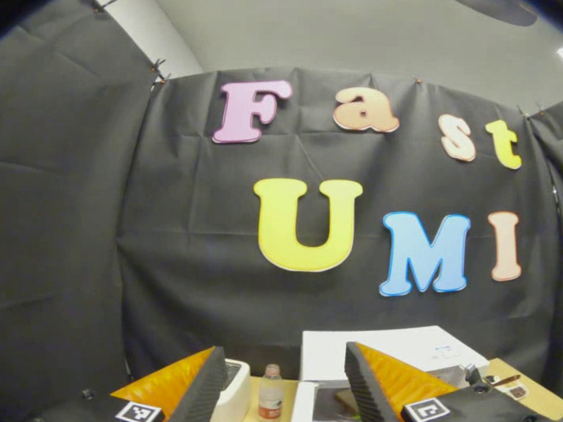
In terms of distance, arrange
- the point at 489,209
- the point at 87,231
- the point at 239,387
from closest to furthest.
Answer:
the point at 239,387 → the point at 87,231 → the point at 489,209

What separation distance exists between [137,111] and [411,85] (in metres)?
1.21

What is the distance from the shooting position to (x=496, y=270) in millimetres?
688

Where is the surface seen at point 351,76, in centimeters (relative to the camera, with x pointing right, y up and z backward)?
(30.2, 68.8, -94.6)

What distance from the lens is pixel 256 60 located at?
7.164 feet

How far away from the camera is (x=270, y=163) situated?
84.6 cm

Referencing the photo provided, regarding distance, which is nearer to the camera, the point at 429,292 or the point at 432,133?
the point at 429,292

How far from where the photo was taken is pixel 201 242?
776 millimetres

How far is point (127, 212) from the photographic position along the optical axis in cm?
81.6

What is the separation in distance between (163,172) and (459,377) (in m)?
1.13

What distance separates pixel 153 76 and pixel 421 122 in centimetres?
122.6

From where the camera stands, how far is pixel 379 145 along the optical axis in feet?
2.76

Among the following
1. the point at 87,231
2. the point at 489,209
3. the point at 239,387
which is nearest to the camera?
the point at 239,387

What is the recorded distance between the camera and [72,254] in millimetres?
565

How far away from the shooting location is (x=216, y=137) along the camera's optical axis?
890 mm

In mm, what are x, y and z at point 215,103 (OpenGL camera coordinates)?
(-269, 510, -933)

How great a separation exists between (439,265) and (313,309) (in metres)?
0.47

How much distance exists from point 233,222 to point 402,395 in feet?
2.46

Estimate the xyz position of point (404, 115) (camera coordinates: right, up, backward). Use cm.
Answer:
(48.5, 44.6, -86.4)

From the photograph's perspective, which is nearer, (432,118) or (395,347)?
(395,347)

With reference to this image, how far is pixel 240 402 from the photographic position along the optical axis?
1.452 feet

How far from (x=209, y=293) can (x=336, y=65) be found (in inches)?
98.68

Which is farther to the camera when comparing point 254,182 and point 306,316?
point 254,182
